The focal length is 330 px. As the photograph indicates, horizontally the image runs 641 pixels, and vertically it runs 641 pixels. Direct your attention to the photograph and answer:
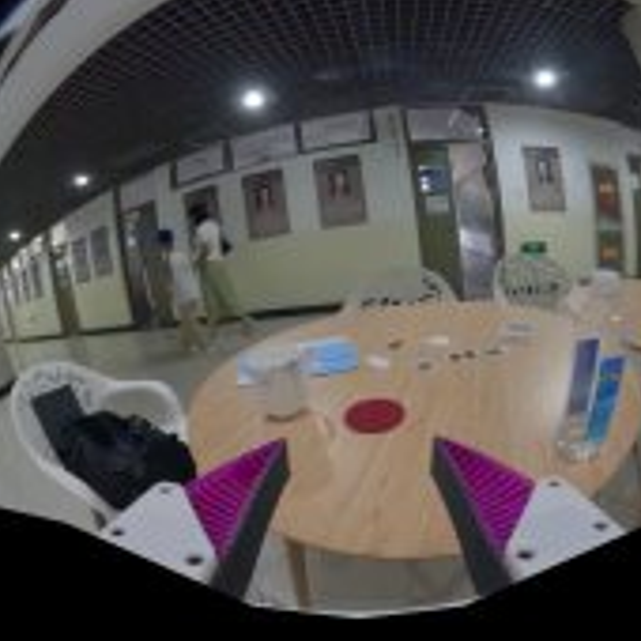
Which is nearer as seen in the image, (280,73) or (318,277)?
(280,73)

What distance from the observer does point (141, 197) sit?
4724 millimetres

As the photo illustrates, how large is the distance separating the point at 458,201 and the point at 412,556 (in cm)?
435.1

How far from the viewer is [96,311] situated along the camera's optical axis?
222.39 inches

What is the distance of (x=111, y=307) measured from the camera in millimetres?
5509

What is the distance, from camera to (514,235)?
3.799m

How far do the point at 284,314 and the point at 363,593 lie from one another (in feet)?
13.503

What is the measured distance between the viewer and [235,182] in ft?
14.194

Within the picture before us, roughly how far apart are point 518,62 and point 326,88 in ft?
6.444

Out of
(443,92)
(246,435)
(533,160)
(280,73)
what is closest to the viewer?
(246,435)

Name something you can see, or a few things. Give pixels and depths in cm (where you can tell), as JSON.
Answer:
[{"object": "blue label", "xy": [586, 394], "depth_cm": 25.2}, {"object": "white cup", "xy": [284, 386], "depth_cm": 48.8}, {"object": "round wooden table", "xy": [390, 465], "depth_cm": 35.9}, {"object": "white chair", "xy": [24, 424]}, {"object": "dark bag", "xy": [118, 450], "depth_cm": 67.9}, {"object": "red round coaster", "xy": [378, 416], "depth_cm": 47.1}]

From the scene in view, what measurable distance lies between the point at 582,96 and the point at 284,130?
4000 millimetres

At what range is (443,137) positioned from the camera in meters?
3.596

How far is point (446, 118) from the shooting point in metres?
3.497

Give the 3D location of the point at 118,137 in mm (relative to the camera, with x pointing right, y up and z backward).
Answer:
(-2321, 1987, -2682)

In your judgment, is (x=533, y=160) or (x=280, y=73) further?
(x=533, y=160)

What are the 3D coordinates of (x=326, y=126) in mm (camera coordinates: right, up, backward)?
(10, 2553, -3817)

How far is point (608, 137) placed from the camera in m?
2.866
